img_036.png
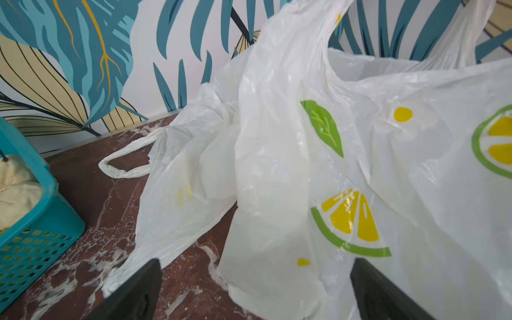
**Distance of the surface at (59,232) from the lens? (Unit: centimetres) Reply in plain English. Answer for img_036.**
Along the camera's viewing axis, the surface at (59,232) is 26.0 cm out.

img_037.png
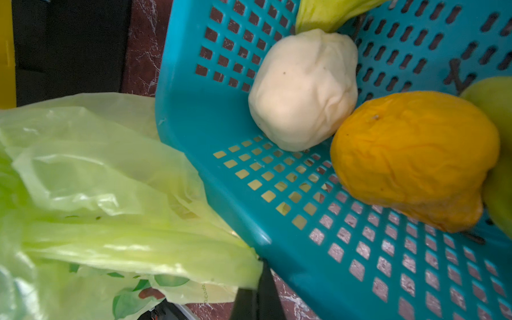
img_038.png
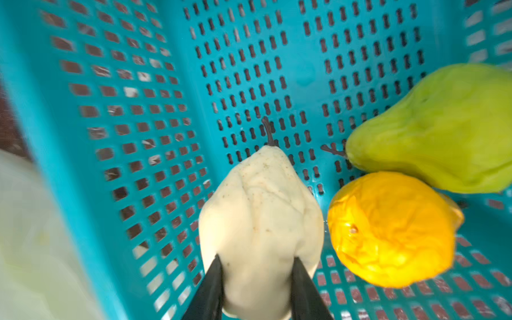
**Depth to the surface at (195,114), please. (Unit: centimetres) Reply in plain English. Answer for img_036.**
The camera depth at the surface at (195,114) is 33.4 cm.

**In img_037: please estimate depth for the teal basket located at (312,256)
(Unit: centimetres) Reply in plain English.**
The depth of the teal basket located at (312,256) is 8.8 cm.

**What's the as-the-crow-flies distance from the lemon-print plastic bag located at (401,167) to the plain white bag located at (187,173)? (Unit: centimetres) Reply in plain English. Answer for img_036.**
Taking depth into account, the lemon-print plastic bag located at (401,167) and the plain white bag located at (187,173) are 18.2 cm apart.

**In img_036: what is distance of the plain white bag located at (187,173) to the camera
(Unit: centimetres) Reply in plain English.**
Measured from the camera, the plain white bag located at (187,173) is 18.5 cm away.

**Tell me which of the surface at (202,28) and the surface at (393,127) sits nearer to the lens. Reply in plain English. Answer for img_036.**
Between the surface at (202,28) and the surface at (393,127), the one more in the foreground is the surface at (393,127).

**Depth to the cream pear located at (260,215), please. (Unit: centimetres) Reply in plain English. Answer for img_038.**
In camera coordinates, the cream pear located at (260,215) has a depth of 8.6 cm.

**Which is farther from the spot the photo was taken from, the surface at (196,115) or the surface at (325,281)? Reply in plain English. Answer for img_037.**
Of the surface at (196,115) and the surface at (325,281), the camera is farther from the surface at (196,115).

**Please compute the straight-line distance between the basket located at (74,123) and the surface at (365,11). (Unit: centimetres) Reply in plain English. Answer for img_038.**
The 3D distance between the basket located at (74,123) and the surface at (365,11) comes to 19.5 cm.

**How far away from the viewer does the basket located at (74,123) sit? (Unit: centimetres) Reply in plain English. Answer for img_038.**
Measured from the camera, the basket located at (74,123) is 9.1 cm away.

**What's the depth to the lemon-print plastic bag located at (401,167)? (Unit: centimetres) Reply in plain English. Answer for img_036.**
The camera's distance to the lemon-print plastic bag located at (401,167) comes out to 14.9 cm.

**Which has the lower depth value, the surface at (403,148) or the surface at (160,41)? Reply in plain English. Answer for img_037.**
Looking at the surface at (403,148) and the surface at (160,41), the camera sits closer to the surface at (403,148).

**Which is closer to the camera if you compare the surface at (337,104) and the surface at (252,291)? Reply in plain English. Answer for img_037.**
The nearer to the camera, of the surface at (337,104) and the surface at (252,291), is the surface at (252,291).

